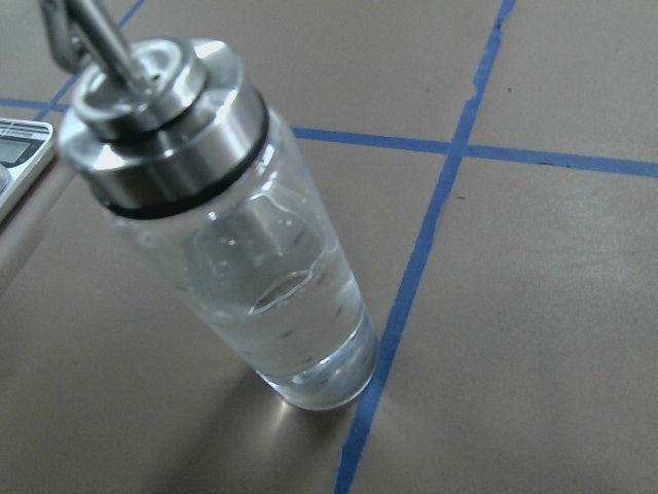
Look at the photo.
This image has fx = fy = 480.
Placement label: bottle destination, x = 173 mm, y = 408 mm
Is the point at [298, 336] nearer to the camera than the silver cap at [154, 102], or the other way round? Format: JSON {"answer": "silver cap"}
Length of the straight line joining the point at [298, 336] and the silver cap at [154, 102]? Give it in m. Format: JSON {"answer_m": 0.100}
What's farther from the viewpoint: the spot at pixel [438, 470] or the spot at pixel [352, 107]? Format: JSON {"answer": "spot at pixel [352, 107]"}
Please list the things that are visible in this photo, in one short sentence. The photo shows a clear bottle with a metal top, a surface marked with blue lines, and part of a silver-coloured object at the left edge.
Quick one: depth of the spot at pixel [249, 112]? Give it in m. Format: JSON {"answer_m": 0.119}
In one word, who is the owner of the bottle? Unknown
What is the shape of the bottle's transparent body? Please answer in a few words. Roughly cylindrical
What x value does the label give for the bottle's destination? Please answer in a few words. 173 mm
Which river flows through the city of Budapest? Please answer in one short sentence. The Danube flows through Budapest.
